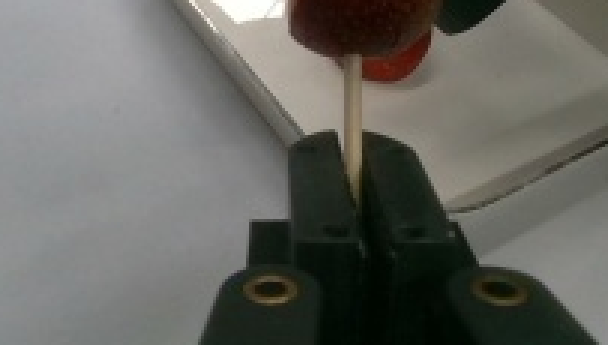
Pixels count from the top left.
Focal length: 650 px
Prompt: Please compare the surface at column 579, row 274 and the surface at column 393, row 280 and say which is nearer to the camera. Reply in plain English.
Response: Between the surface at column 579, row 274 and the surface at column 393, row 280, the lens is nearest to the surface at column 393, row 280.

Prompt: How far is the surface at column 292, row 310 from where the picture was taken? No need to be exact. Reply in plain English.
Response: The camera is separated from the surface at column 292, row 310 by 68 mm.

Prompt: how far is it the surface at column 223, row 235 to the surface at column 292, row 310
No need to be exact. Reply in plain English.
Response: The straight-line distance between the surface at column 223, row 235 and the surface at column 292, row 310 is 94 mm.

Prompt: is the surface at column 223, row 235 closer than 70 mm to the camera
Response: Nope.

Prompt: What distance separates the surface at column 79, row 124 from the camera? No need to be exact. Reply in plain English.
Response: From the viewpoint of this photo, the surface at column 79, row 124 is 174 mm away.

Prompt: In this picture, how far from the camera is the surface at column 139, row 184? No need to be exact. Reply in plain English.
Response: The surface at column 139, row 184 lies at roughly 165 mm from the camera.

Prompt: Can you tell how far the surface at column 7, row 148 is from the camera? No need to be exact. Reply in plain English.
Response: The photo places the surface at column 7, row 148 at a depth of 164 mm.

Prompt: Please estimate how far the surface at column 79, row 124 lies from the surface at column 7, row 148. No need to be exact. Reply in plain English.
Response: The distance separating the surface at column 79, row 124 and the surface at column 7, row 148 is roughly 20 mm.

